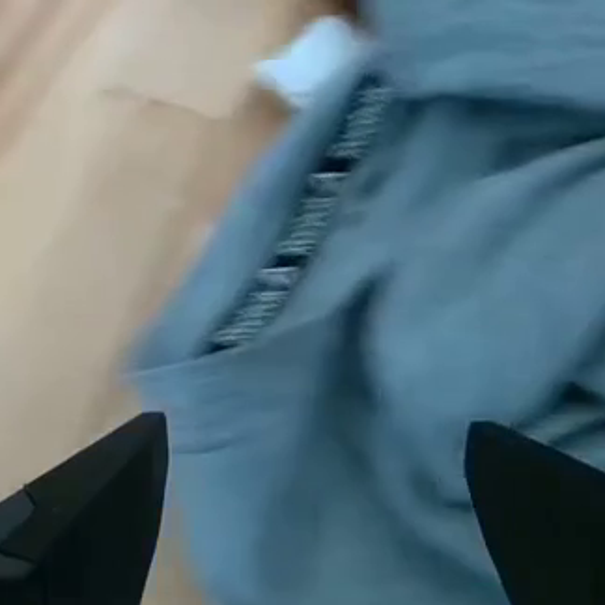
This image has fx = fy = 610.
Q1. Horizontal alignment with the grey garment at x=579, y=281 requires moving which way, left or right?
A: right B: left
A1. A

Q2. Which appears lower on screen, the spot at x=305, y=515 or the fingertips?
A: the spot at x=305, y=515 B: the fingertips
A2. A

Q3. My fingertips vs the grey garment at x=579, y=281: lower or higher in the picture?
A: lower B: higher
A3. A

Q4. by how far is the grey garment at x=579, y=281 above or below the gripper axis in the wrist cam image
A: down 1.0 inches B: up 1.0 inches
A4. B

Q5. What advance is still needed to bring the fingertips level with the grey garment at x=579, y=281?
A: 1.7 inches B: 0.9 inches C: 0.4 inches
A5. B

